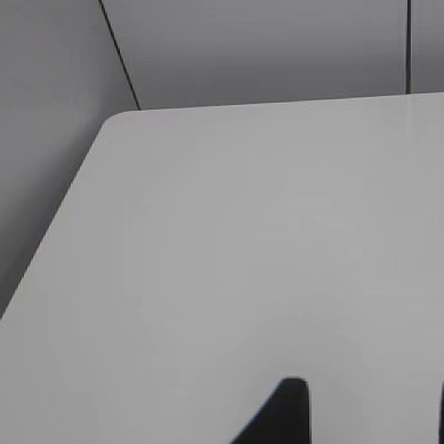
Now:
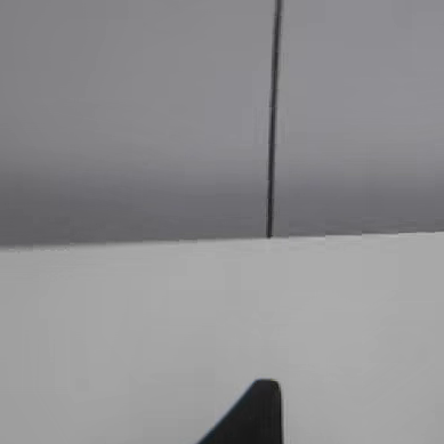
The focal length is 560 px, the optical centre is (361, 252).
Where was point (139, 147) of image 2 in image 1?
[287, 55]
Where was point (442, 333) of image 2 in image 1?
out of view
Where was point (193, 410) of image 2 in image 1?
[357, 211]
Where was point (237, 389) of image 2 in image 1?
[382, 200]
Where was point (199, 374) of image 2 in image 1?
[356, 193]
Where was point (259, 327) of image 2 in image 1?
[391, 165]
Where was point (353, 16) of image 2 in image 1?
out of view
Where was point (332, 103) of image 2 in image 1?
out of view
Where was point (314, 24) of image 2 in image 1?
out of view
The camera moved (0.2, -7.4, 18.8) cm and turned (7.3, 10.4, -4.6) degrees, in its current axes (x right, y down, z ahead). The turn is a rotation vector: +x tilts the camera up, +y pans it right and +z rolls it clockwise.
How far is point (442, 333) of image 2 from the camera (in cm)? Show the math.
In image 1: out of view, so can't triangulate
Estimated depth ≈ 45.2 cm
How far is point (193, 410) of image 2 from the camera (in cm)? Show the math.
In image 1: (357, 211)
Lens distortion: small
With the camera's turn undone = (357, 211) rotated by (-7.3, -10.4, 4.6) degrees = (255, 278)
Shift in y = 278 − 410 = -132 px
Pixels from centre = 278 − 252 = 26 px
Depth = (focal length × move down − pixels from centre × move ahead) / shift = (560 × (-7.4) − 26 × 18.8) / (-132) = (-4144 − 488.8) / (-132) = -4632.8 / (-132) = 35.1 cm
